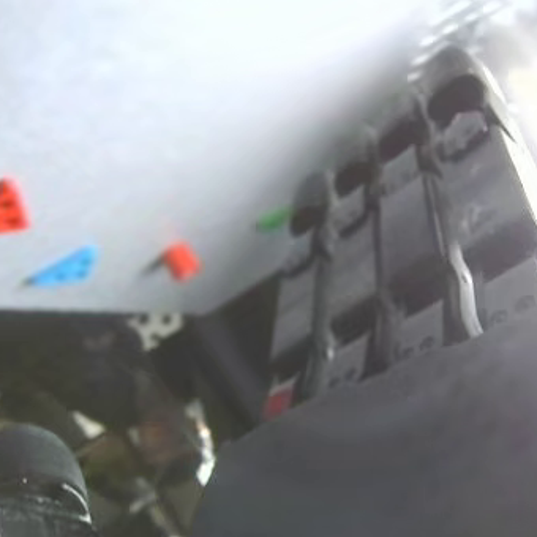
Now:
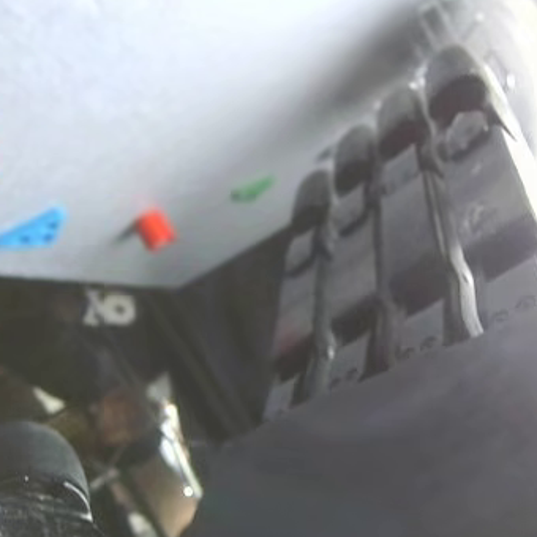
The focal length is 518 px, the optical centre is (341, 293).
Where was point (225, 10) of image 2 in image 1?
[233, 63]
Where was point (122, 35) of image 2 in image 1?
[140, 92]
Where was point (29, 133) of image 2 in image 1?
[60, 182]
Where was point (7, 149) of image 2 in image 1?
[41, 197]
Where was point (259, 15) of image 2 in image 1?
[266, 64]
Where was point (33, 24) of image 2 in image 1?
[61, 90]
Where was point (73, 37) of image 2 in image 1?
[96, 97]
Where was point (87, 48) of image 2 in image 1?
[110, 106]
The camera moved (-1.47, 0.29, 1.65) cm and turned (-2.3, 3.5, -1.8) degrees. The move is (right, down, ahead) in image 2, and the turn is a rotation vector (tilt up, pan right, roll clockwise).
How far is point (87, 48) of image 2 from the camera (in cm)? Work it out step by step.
In image 1: (110, 106)
Lens distortion: small
With the camera's turn undone = (110, 106) rotated by (2.3, -3.5, 1.8) degrees = (74, 68)
Shift in y = 68 - 48 = 20 px
Pixels from centre = 68 - 293 = -225 px
Depth = (focal length * move down - pixels from centre * move ahead) / shift = (518 * 0.29 - (-225) * 1.65) / 20 = (150.22 - (-371.25)) / 20 = 521.47 / 20 = 26.1 cm
